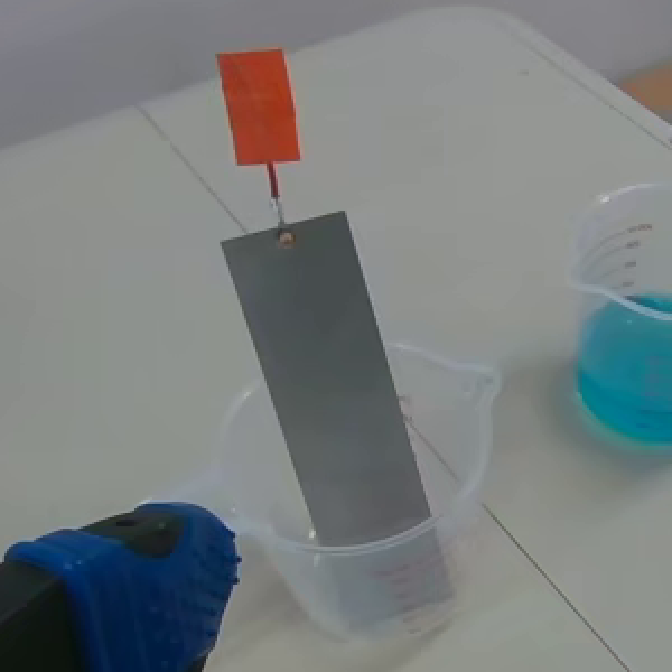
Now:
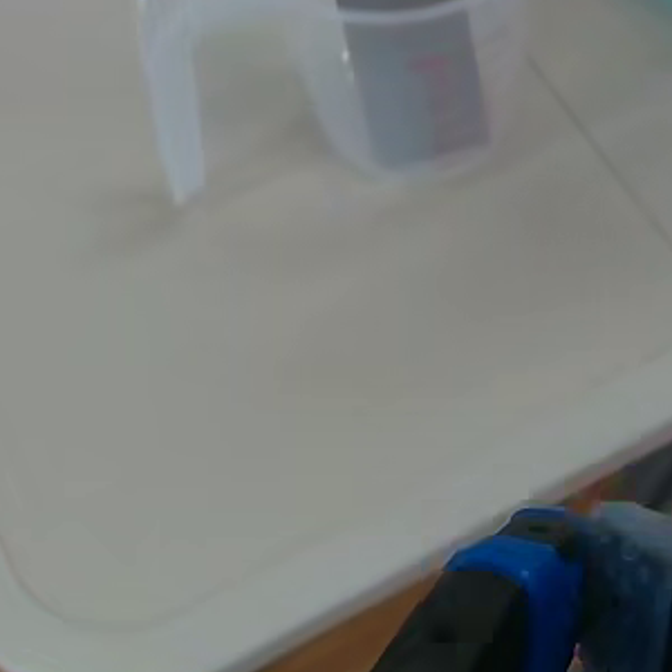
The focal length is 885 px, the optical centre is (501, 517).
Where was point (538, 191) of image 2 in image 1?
[503, 637]
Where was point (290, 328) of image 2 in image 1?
out of view
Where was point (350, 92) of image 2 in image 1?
[321, 590]
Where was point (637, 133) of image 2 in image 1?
[590, 569]
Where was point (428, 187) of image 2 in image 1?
[399, 643]
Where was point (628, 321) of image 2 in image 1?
out of view
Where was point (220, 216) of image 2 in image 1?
out of view
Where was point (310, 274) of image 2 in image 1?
out of view
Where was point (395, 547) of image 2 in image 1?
out of view
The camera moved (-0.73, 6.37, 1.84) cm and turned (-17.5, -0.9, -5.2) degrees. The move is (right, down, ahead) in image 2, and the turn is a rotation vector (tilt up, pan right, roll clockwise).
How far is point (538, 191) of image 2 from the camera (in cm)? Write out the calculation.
In image 1: (503, 637)
Lens distortion: small
Corrected for the turn = (503, 637) rotated by (17.5, 0.9, 5.2) degrees = (518, 365)
Shift in y = 365 - 191 = 174 px
Pixels from centre = 365 - 517 = -152 px
Depth = (focal length * move down - pixels from centre * move ahead) / shift = (885 * 6.37 - (-152) * 1.84) / 174 = (5637.45 - (-279.68)) / 174 = 5917.13 / 174 = 34.0 cm
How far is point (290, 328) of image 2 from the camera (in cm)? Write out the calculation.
In image 1: out of view, so can't triangulate
Depth: about 31.1 cm
